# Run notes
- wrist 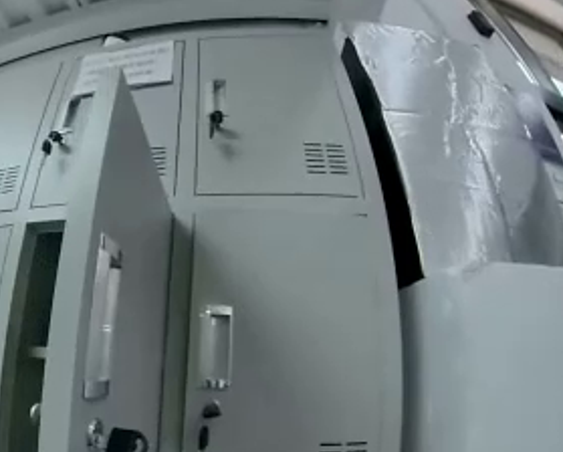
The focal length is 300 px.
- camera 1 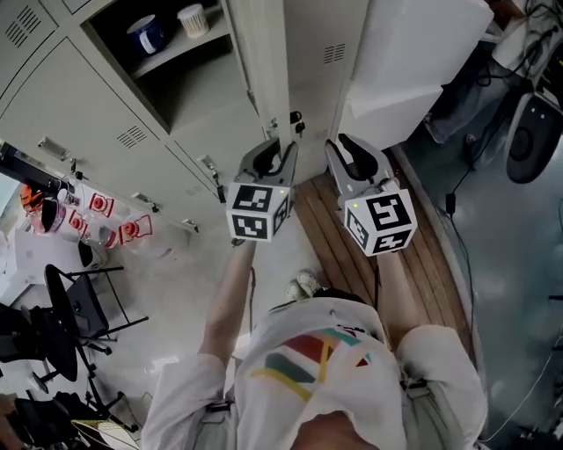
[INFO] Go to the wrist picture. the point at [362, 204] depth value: 50 cm
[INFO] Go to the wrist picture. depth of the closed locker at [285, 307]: 40 cm
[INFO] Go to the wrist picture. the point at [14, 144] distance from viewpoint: 47 cm
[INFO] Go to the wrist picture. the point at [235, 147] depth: 51 cm
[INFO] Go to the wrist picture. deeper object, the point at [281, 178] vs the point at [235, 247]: The point at [281, 178]
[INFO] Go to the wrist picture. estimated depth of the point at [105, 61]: 60 cm
